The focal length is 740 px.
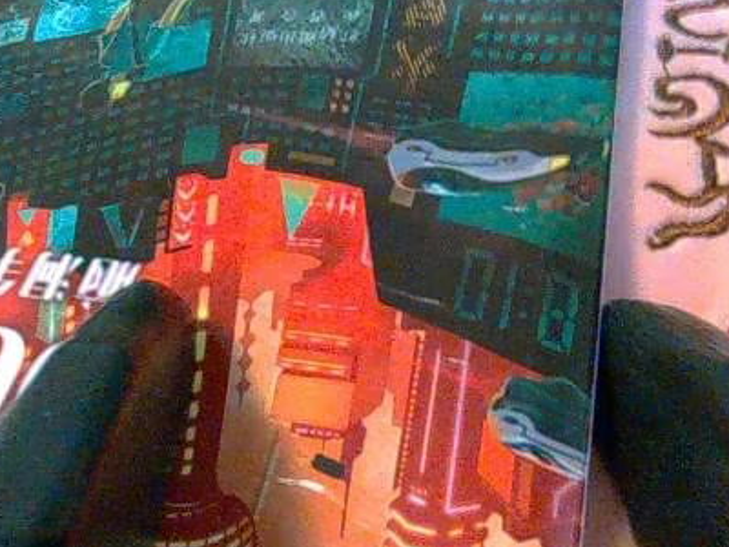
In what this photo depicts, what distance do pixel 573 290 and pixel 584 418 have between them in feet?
0.054

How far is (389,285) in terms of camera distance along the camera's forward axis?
0.102m

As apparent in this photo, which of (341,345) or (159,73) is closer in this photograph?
(341,345)

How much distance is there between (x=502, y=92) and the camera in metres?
0.113

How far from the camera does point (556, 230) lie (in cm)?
10.0

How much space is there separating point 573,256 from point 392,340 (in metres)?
0.026

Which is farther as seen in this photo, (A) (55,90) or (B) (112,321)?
(A) (55,90)

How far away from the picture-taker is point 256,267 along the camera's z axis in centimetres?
10.9

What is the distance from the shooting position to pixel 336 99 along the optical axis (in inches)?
4.72

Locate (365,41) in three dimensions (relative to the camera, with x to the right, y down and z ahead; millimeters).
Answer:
(0, -39, 124)

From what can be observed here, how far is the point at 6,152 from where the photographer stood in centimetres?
13.2

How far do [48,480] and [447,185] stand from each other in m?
0.066

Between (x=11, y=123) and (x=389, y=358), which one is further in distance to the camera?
(x=11, y=123)

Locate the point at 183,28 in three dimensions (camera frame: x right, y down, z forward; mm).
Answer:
(-34, -45, 137)

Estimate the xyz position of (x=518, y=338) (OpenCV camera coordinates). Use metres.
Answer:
(0.019, 0.008, 0.094)

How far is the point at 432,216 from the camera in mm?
105

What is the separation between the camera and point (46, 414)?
0.230 ft

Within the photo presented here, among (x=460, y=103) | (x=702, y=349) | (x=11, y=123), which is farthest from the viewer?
(x=11, y=123)

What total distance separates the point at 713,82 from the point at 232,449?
9.1 centimetres

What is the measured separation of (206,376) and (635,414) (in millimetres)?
55

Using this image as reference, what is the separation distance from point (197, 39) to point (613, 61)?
2.83 inches

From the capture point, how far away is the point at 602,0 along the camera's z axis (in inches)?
4.67

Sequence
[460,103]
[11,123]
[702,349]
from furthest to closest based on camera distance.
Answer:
[11,123] → [460,103] → [702,349]
